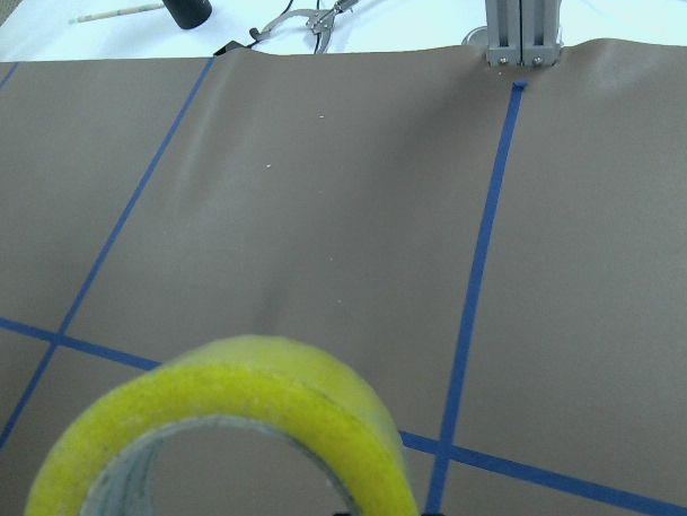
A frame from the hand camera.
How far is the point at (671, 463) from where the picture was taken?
The point at (671, 463) sits about 12.7 in away.
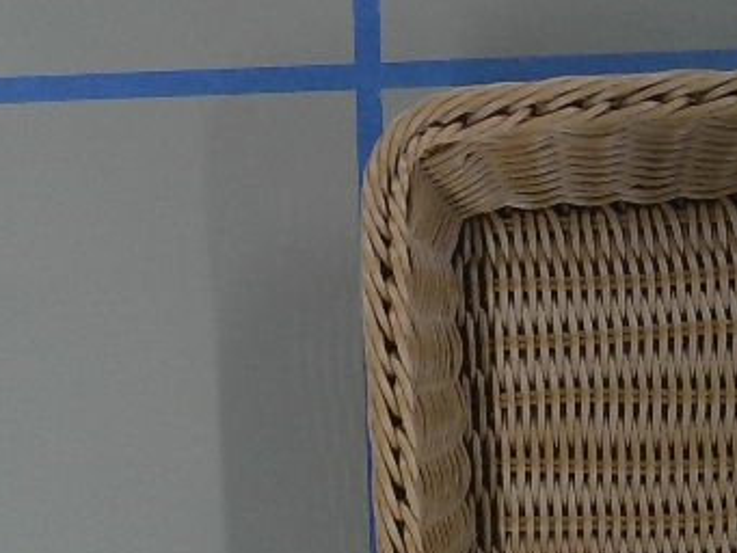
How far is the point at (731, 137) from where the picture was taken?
The point at (731, 137) sits about 13.3 in away.
